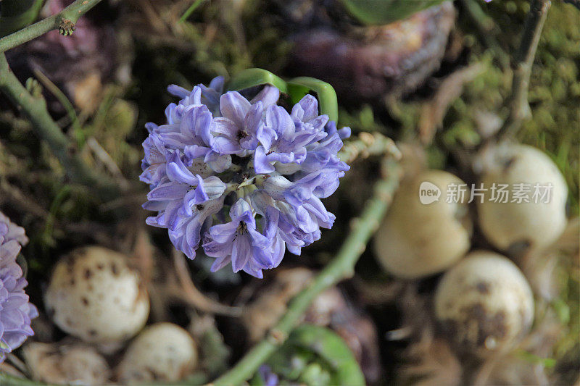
**Question:** Estimate how far from the lens the curled green leaf @ (316,358) is.
**Answer:** The distance from the camera to the curled green leaf @ (316,358) is 234 millimeters.

**Question:** Estimate how far from the lens the speckled quail egg @ (523,189) is.
**Answer:** The distance from the camera to the speckled quail egg @ (523,189) is 237 millimeters.

**Question:** Estimate how far from the lens the green stem @ (322,280) is.
**Answer:** The distance from the camera to the green stem @ (322,280) is 227 millimeters.

